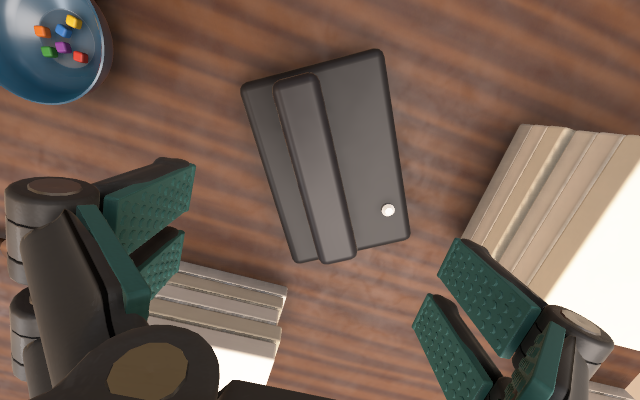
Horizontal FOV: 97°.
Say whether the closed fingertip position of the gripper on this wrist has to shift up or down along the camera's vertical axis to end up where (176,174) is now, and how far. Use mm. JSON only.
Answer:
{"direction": "up", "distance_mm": 33}

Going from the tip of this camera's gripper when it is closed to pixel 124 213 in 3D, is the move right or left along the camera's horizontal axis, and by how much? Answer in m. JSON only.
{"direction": "left", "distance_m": 0.049}

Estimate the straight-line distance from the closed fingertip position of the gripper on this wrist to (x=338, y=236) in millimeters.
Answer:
242

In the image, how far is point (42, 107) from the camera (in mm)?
382

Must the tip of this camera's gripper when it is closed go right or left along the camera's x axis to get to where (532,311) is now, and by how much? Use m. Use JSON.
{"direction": "right", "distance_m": 0.064}

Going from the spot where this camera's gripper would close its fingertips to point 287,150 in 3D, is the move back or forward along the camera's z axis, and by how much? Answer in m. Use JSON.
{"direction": "forward", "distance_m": 0.236}

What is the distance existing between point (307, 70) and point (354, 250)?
0.230m

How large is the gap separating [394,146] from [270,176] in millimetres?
165

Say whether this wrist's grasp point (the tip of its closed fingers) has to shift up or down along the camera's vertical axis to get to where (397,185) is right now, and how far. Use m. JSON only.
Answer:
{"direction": "up", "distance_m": 0.043}

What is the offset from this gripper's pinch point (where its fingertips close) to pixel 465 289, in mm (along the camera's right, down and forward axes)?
(58, 11, -16)

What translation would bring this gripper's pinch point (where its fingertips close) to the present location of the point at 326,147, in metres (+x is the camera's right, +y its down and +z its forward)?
(0.010, -0.084, 0.202)

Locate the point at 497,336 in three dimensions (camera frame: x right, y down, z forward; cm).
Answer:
(5.7, 4.4, 9.1)

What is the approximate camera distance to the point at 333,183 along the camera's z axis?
34.3cm

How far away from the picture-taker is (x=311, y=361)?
542 millimetres

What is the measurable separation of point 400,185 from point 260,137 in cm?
19.3

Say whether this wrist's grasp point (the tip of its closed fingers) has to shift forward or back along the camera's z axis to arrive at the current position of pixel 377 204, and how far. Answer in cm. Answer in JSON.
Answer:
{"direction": "forward", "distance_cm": 26.3}

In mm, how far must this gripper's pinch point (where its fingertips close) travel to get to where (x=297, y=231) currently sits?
277

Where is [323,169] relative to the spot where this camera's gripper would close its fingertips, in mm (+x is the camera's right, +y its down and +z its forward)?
(6, -60, 210)

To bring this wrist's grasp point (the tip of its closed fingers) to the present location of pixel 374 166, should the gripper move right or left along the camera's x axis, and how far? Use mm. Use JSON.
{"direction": "right", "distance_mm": 73}

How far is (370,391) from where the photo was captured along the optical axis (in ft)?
1.875
